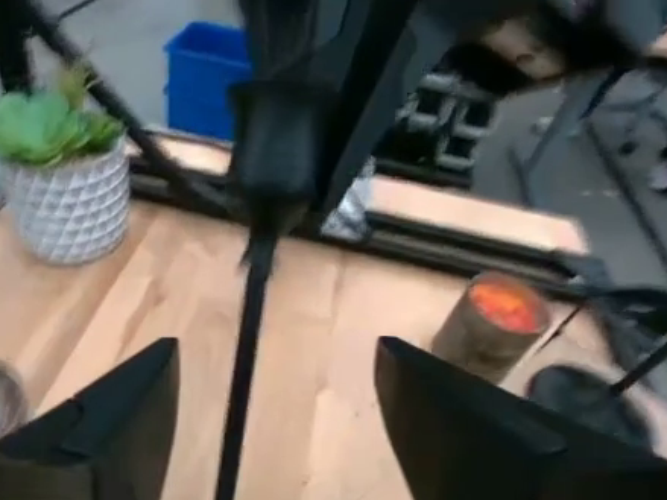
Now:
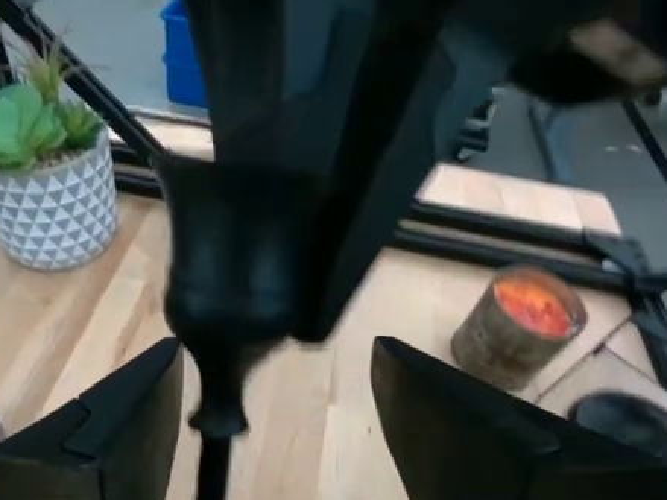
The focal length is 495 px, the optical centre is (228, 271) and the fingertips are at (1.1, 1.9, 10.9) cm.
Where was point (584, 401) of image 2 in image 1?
[541, 373]
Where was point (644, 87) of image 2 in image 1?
[544, 82]
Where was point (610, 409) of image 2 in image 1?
[563, 379]
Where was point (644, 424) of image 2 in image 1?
[591, 388]
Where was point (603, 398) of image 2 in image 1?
[557, 371]
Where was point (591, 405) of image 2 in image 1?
[547, 375]
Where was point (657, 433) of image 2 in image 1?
[600, 395]
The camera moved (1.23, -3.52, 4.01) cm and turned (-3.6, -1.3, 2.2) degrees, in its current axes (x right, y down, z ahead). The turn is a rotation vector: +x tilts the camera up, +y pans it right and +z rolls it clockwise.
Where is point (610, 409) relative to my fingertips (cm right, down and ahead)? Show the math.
Same point in image 1: (563, 379)
Lens distortion: small
Without the rotation = (563, 379) rotated by (3.6, 1.3, -2.2) degrees = (579, 335)
Shift in y = 335 - 409 = -74 px
Pixels from centre = 335 - 271 = 64 px
Depth = (focal length · move down - pixels from centre · move ahead) / shift = (495 · (-3.52) - 64 · 4.01) / (-74) = (-1742.4 - 256.64) / (-74) = -1999.04 / (-74) = 27.0 cm
Right of the camera ≈ 21.1 cm
Down from the camera ≈ 7.6 cm
Offset = (right, down, depth) - fingertips = (21.1, 7.6, 27.0) - (1.1, 1.9, 10.9) = (20.0, 5.7, 16.1) cm
Between the fingers? no
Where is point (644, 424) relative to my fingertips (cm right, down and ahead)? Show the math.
Same point in image 1: (591, 388)
Lens distortion: small
Without the rotation = (591, 388) rotated by (3.6, 1.3, -2.2) degrees = (608, 343)
Shift in y = 343 - 424 = -81 px
Pixels from centre = 343 - 271 = 72 px
Depth = (focal length · move down - pixels from centre · move ahead) / shift = (495 · (-3.52) - 72 · 4.01) / (-81) = (-1742.4 - 288.72) / (-81) = -2031.12 / (-81) = 25.1 cm
Right of the camera ≈ 21.4 cm
Down from the camera ≈ 7.9 cm
Offset = (right, down, depth) - fingertips = (21.4, 7.9, 25.1) - (1.1, 1.9, 10.9) = (20.3, 6.0, 14.2) cm
Between the fingers? no
